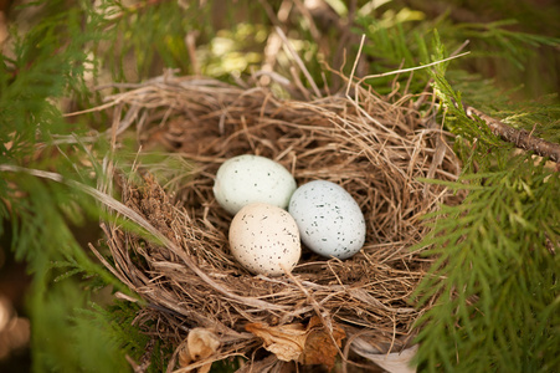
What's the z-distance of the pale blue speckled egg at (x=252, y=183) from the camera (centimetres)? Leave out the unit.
19.3
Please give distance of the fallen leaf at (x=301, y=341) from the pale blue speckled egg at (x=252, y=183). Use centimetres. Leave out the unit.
6.0
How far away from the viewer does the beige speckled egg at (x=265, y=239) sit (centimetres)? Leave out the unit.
17.4
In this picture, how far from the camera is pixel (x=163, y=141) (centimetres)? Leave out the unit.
21.1
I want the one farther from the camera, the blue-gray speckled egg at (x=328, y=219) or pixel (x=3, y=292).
pixel (x=3, y=292)
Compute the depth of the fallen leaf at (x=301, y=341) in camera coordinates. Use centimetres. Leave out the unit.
15.6
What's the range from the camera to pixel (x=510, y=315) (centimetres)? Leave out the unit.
13.8
